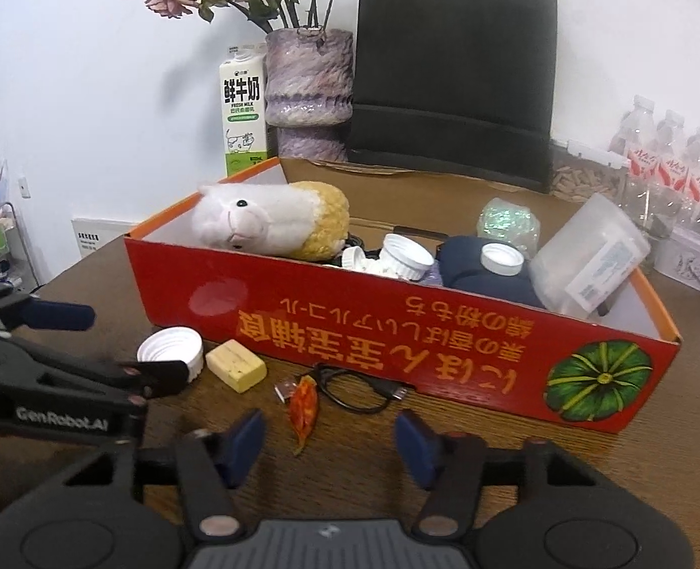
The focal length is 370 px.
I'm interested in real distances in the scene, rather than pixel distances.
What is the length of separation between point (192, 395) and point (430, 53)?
1.471 feet

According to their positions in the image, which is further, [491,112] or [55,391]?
[491,112]

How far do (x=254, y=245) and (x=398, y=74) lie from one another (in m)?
0.337

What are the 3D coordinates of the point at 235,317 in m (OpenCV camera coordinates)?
(-0.066, 0.019, 0.209)

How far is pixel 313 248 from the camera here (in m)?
0.264

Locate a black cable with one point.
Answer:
(355, 392)

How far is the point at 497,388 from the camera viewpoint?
0.176 m

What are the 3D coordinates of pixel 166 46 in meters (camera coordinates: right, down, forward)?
(-0.371, -0.518, 0.602)

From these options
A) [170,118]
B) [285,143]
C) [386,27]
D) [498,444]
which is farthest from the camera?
[170,118]

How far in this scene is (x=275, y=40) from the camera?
0.431m

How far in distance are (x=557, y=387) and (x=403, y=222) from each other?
0.848 feet

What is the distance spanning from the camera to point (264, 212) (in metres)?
0.225

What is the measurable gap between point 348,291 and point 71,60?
3.695ft

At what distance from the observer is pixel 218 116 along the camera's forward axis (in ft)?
2.139

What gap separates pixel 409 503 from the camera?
0.140 meters

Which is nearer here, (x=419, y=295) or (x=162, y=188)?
(x=419, y=295)

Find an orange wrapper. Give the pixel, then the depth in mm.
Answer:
[305,406], 174 mm

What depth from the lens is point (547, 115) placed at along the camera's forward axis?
0.369m

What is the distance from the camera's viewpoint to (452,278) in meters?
0.255
